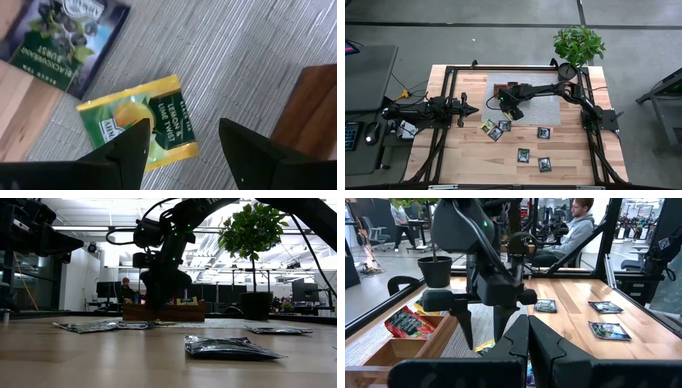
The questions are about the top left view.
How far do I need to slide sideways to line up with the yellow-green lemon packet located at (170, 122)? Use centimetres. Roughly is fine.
Left: 1 centimetre
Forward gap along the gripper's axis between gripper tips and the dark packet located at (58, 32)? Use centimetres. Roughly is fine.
3 centimetres
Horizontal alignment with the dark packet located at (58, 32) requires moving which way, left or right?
Left
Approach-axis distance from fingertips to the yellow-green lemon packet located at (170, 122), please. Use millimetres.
22 millimetres
